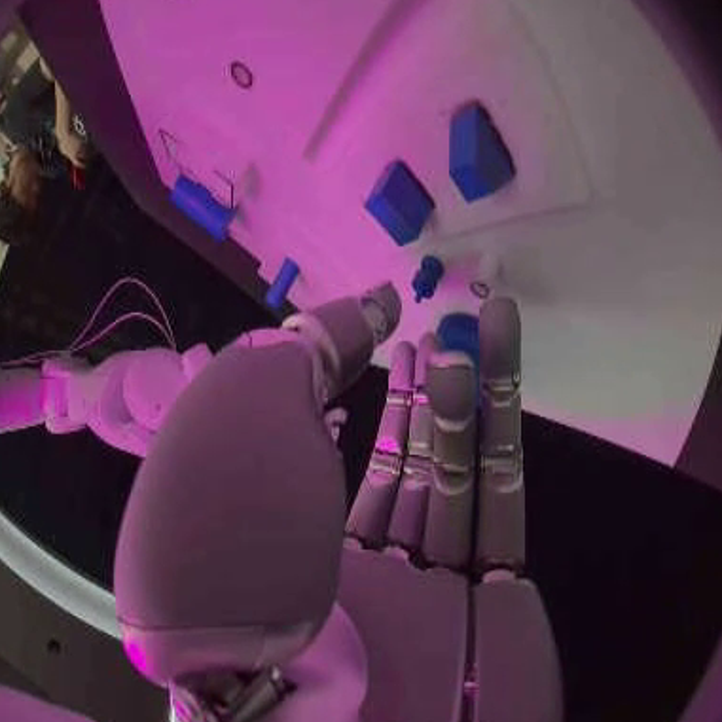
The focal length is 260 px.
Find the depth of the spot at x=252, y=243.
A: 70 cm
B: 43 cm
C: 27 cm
C
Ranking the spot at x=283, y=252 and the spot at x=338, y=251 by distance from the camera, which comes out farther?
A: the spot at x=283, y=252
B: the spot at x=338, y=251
A
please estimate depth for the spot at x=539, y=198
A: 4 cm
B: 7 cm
B
